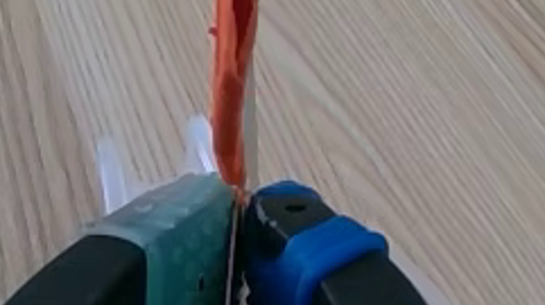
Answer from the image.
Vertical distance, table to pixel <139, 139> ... 0 millimeters
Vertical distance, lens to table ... 246 millimeters
